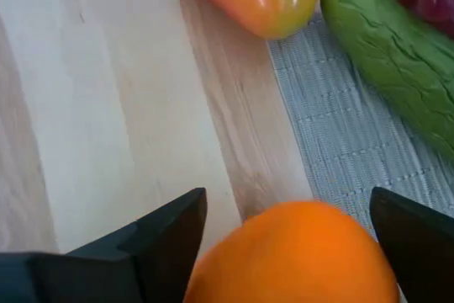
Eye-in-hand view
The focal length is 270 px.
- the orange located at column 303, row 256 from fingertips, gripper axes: right by 0.001 metres, down by 0.000 metres and back by 0.032 metres
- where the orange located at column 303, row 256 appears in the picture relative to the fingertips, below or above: below
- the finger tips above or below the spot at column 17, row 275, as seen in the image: above
